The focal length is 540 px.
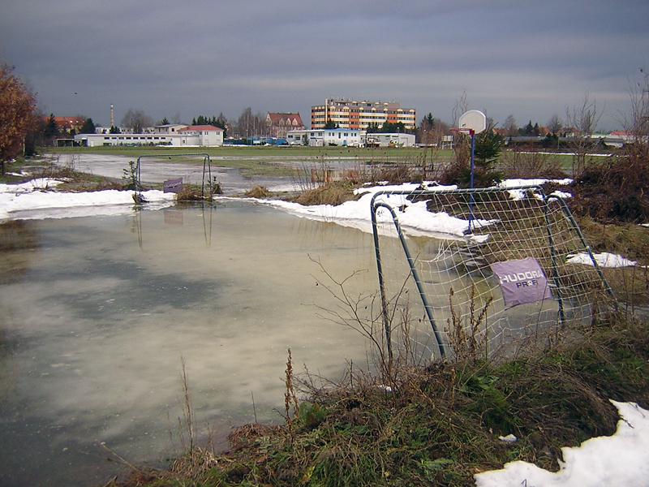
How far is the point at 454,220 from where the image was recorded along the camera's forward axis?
13.4 meters

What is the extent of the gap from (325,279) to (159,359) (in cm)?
372

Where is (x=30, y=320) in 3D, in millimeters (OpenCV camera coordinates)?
(-3573, 931, 6570)

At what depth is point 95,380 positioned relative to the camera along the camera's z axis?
196 inches

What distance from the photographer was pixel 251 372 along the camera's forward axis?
5.17 m

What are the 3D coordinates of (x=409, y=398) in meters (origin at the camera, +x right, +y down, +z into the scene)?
(0.60, 1.10, 3.86)

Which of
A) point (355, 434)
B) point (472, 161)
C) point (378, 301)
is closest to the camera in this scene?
point (355, 434)

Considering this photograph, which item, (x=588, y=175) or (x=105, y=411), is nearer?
(x=105, y=411)

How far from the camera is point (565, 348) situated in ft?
15.2

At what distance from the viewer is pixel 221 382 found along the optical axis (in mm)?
4949

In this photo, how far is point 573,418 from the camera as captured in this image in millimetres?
3842

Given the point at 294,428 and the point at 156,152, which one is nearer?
the point at 294,428

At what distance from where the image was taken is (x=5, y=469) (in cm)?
361

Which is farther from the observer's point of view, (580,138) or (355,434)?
(580,138)

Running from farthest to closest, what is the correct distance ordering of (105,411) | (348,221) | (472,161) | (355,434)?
(348,221)
(472,161)
(105,411)
(355,434)

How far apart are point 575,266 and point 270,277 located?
4635 mm

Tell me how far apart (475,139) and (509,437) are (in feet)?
40.7

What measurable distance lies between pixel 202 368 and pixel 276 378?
0.75 metres

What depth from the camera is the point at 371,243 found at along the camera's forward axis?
1151 cm

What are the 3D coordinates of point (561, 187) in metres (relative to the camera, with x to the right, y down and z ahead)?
(6.48, -1.52, 14.77)

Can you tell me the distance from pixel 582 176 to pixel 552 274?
30.2 ft

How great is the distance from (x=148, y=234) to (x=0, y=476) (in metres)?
9.10

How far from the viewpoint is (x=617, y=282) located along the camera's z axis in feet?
25.1
